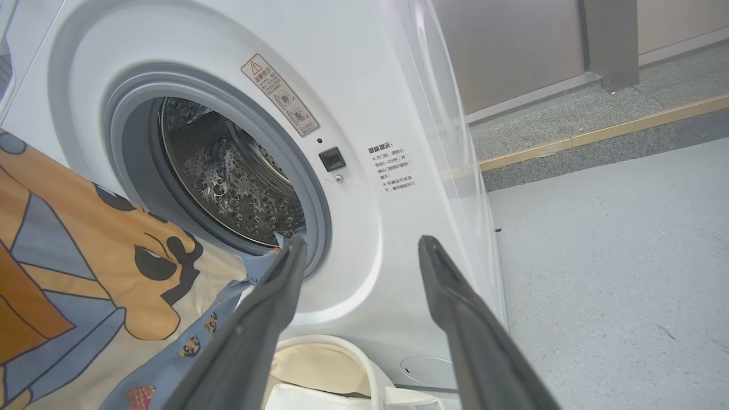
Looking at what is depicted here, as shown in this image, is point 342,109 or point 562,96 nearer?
point 342,109

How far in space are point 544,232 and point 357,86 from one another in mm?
661

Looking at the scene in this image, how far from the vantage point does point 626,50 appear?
31.66 inches

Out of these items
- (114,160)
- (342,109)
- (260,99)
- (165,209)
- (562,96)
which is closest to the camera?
(342,109)

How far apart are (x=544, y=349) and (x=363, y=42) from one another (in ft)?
1.85

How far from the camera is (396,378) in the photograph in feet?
1.57

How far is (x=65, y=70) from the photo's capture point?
308 mm

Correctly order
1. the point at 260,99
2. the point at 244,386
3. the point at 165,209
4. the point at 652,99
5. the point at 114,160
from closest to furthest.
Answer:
the point at 244,386 < the point at 260,99 < the point at 114,160 < the point at 165,209 < the point at 652,99

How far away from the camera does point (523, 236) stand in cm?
69.2

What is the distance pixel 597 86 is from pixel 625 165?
0.31 m

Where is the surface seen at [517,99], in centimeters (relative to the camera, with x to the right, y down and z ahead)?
(55.1, -36.9, 98.5)

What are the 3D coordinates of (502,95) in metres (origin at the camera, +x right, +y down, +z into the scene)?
(0.508, -0.394, 1.010)

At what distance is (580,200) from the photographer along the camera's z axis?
0.71 m

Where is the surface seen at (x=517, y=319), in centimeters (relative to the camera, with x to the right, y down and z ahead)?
(30.2, 22.5, 53.7)

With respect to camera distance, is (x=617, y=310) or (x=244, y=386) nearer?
(x=244, y=386)

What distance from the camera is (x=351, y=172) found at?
285mm

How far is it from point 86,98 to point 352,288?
16.30 inches

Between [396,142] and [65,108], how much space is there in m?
0.43

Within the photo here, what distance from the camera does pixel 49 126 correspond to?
35.5 cm

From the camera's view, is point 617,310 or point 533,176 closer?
point 617,310

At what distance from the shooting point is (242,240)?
0.51 metres

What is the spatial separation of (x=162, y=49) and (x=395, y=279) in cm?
33.9

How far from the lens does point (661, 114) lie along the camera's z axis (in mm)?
675
